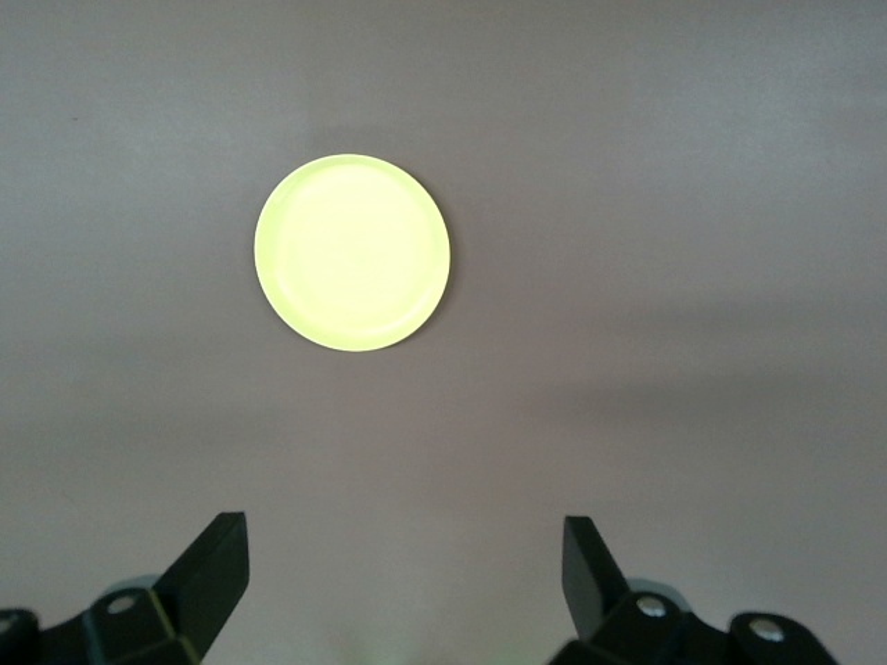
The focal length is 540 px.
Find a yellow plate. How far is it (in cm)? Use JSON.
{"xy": [352, 243], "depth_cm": 51.3}
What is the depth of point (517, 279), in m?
0.521
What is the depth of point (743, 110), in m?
0.482
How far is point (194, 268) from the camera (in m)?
0.524
